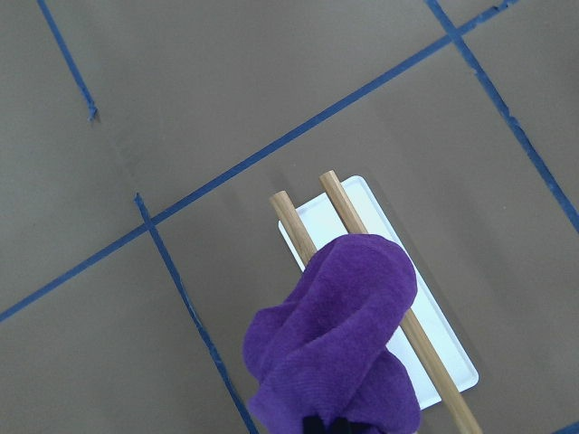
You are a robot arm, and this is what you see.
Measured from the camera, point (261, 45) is 49 cm away.
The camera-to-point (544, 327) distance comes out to 41 cm.
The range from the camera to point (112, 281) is 51 cm.
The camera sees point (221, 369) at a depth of 48 cm.
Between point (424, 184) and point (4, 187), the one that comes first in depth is point (424, 184).
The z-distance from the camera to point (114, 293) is 51 cm.
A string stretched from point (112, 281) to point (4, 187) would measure 21 cm.
